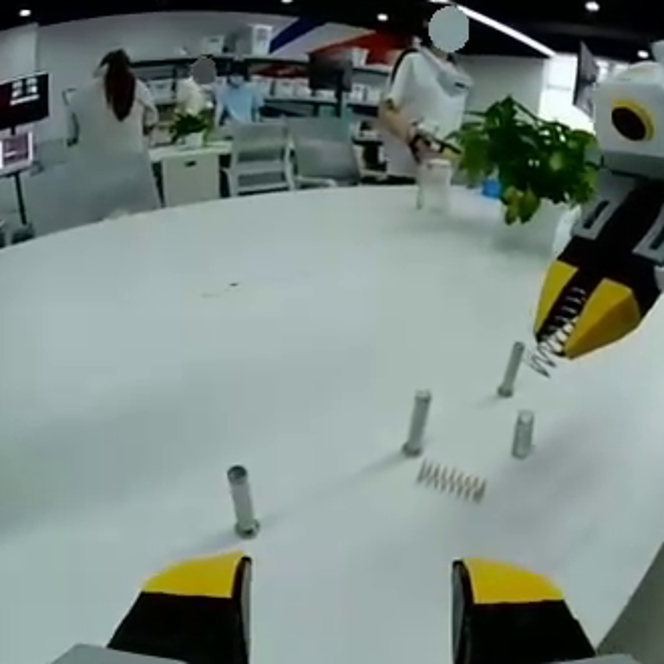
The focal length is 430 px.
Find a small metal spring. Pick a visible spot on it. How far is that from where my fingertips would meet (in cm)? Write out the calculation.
Where the fingertips would meet: pixel (372, 566), depth ≈ 11.6 cm
Small metal spring: pixel (443, 477), depth ≈ 31.5 cm
Forward = object depth - fingertip depth = 31.5 - 11.6 = 19.9 cm
Right of the fingertips ≈ 6.0 cm
Down from the fingertips ≈ 2.6 cm
Straight-line distance = √(forward² + right² + down²) = √(19.9² + 6.0² + 2.6²) = 20.9 cm
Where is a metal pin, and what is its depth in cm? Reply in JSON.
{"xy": [413, 447], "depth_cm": 33.2}
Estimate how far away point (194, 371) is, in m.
0.41
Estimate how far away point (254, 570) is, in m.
0.24
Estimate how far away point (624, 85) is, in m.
0.15
